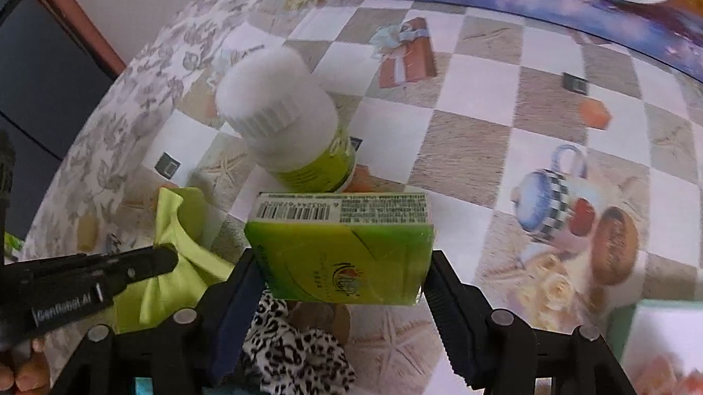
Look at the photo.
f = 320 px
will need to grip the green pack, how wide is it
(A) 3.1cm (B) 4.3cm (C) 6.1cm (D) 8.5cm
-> (C)
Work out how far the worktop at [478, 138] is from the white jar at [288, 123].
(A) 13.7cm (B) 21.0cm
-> (A)
